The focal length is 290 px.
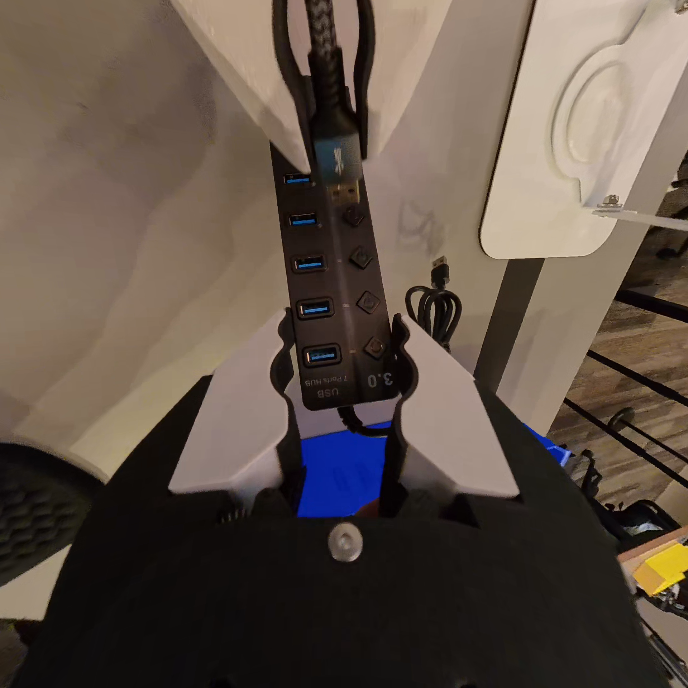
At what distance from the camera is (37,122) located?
0.155m

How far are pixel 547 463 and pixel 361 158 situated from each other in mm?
107

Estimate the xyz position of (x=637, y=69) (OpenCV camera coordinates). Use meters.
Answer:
(0.233, -0.218, 0.230)

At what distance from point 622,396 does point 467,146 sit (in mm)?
2844

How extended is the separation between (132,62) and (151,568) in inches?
9.12

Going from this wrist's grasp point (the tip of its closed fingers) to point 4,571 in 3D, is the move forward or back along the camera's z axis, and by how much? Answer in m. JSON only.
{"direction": "forward", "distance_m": 0.106}

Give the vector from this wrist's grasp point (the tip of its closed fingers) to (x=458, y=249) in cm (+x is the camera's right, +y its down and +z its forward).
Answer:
(10.5, -7.2, 11.4)

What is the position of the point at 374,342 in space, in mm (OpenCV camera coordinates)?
(14, -1, 134)

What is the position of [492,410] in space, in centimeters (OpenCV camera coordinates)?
(4.2, 1.9, 8.1)

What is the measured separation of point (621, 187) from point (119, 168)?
42.3 centimetres

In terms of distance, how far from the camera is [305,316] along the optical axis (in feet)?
0.436

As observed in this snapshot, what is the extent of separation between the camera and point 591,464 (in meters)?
2.417

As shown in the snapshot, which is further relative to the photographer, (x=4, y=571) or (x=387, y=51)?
(x=4, y=571)

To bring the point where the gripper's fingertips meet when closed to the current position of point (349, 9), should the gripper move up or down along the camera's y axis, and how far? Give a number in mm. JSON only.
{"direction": "up", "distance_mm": 183}

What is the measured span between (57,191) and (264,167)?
4.78 inches

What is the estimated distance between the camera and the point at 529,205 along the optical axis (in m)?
0.262

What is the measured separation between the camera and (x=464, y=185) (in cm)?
24.0

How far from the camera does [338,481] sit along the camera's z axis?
264 mm

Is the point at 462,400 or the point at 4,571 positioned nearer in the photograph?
the point at 462,400

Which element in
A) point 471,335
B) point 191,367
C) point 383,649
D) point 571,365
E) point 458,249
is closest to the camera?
point 383,649

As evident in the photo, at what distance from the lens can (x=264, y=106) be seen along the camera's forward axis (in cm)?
7.9

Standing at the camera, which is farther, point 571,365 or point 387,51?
point 571,365

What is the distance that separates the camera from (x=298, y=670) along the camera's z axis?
1.46 inches

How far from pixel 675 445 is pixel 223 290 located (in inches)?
182.39

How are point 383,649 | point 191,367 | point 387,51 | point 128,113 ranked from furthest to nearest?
1. point 191,367
2. point 128,113
3. point 387,51
4. point 383,649

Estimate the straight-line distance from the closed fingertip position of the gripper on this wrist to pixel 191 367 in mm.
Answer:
162

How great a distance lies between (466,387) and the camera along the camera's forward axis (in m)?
0.089
